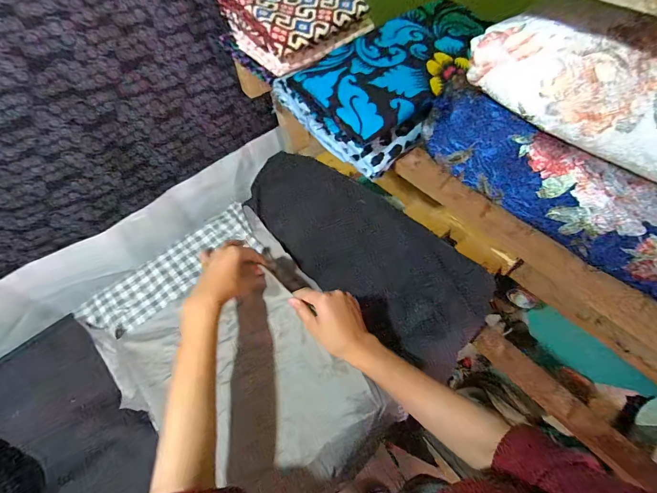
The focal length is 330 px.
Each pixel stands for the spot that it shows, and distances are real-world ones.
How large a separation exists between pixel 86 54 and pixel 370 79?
0.450m

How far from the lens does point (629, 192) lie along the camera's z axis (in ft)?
0.905

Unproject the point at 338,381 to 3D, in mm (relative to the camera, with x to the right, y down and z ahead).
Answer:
(15, 191, 467)

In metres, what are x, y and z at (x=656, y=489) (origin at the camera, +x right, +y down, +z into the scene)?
(0.400, 0.296, 0.402)

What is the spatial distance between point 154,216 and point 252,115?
34.2cm

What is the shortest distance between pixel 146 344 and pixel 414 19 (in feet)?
2.047

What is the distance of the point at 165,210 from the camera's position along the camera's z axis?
816mm

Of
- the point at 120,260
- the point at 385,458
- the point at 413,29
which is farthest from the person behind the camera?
the point at 385,458

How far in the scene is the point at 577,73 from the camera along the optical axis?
252 millimetres

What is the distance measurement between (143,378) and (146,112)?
0.471 meters

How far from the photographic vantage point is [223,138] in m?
0.766

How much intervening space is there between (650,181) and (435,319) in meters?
0.320

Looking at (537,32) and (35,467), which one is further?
(35,467)

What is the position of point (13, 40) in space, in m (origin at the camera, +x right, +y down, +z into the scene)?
(-0.429, -0.280, 0.449)

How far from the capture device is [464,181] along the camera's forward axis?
14.60 inches

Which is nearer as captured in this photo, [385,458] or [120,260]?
[120,260]

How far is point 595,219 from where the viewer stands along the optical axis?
289mm

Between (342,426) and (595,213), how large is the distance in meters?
0.378

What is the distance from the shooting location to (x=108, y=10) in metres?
0.502

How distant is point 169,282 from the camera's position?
0.582m

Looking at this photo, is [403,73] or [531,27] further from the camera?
[403,73]

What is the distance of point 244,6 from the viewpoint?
1.501 ft

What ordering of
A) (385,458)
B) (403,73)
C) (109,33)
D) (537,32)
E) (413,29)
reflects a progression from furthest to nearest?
(385,458) > (109,33) > (413,29) > (403,73) > (537,32)
